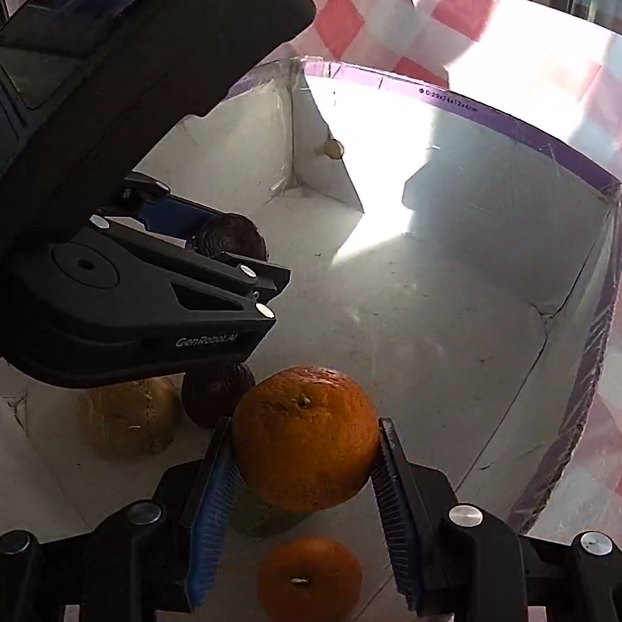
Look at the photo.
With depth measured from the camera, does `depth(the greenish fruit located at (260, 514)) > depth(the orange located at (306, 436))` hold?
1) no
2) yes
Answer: 2)
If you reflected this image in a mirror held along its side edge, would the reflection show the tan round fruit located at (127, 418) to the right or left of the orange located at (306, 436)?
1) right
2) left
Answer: 1)
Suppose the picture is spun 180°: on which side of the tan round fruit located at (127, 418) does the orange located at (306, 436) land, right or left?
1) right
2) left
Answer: 2)
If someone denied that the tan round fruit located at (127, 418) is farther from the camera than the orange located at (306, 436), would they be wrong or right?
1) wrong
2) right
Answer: 1)
